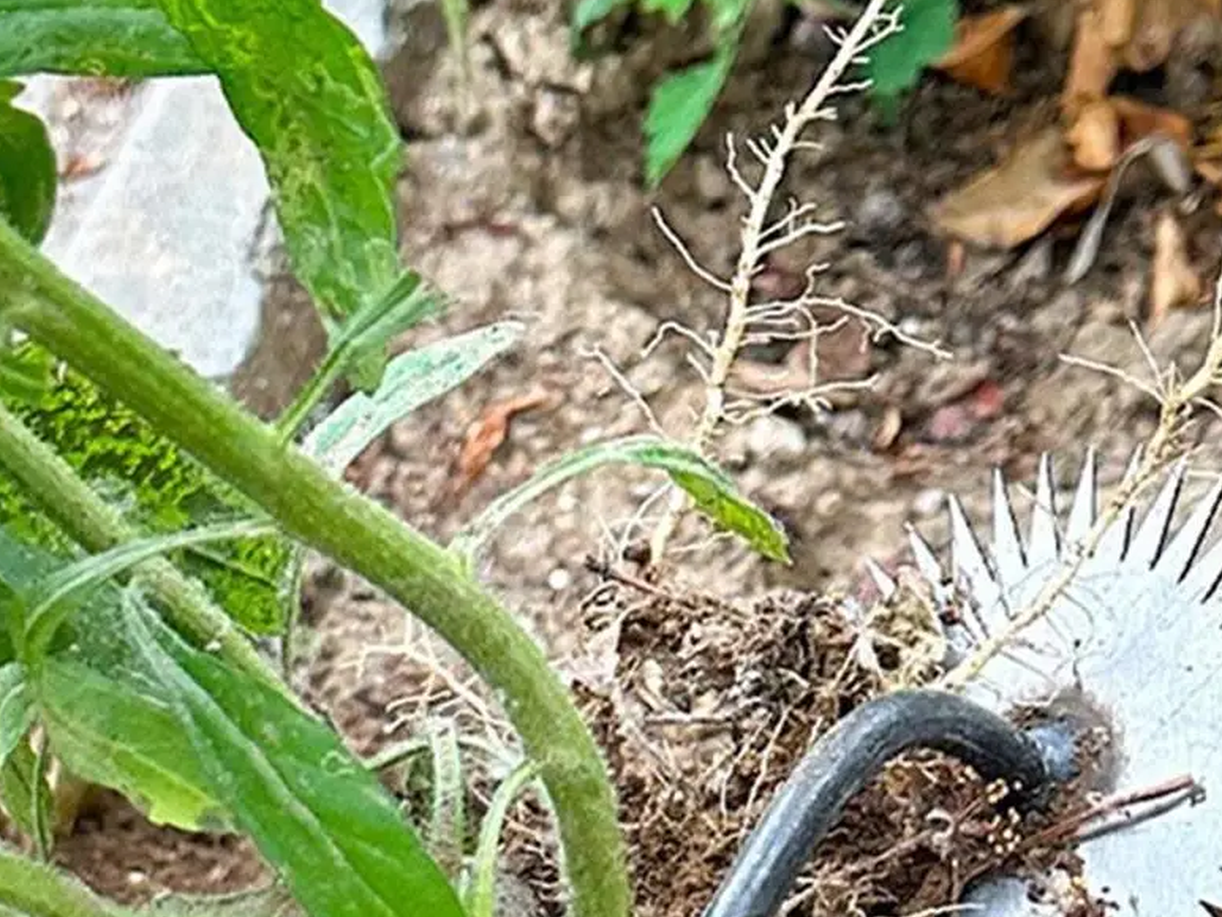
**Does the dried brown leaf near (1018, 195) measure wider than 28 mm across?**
No

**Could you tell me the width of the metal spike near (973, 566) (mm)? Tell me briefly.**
Approximately 5 mm.

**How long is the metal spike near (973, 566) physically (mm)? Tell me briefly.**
Probably 17 mm.

